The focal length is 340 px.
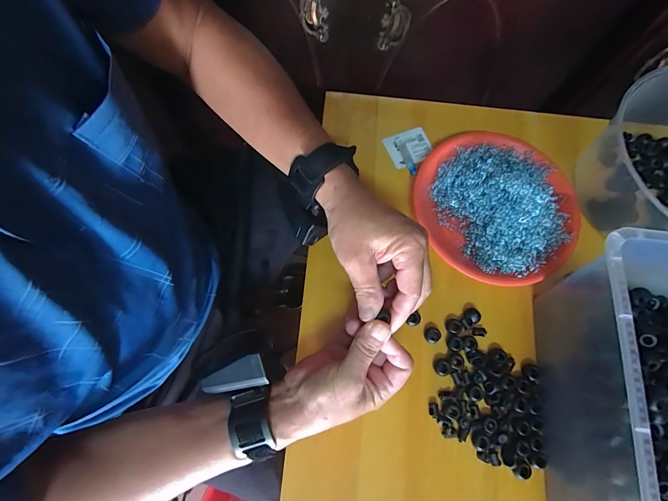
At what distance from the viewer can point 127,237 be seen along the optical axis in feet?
0.884

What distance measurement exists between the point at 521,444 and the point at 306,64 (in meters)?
0.588

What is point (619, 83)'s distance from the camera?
48.3 cm

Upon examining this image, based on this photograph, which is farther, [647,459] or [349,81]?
[349,81]

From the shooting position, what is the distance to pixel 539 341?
0.390m

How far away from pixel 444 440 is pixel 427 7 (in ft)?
1.769

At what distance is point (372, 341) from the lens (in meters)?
0.299

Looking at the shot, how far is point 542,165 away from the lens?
42.6 centimetres

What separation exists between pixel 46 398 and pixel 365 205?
27.4 centimetres

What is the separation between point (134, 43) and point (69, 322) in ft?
0.856

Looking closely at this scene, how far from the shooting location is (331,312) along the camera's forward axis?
1.288 feet

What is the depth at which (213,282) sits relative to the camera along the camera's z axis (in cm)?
42.7

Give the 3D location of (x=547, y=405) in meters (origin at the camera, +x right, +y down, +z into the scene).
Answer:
(0.221, 0.161, 0.356)

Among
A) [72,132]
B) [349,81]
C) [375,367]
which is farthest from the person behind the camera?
[349,81]

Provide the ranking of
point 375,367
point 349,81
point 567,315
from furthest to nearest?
point 349,81
point 567,315
point 375,367

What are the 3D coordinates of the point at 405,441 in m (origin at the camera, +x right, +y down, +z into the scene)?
(0.074, 0.199, 0.354)

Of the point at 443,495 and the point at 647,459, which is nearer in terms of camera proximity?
the point at 647,459

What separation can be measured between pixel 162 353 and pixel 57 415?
0.350 ft

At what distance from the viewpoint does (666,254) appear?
0.987 feet

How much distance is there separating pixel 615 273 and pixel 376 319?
0.620 ft

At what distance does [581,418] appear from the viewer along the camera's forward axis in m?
0.307

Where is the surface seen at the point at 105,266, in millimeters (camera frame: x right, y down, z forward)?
(-181, 13, 269)

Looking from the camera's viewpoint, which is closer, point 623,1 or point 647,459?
point 647,459
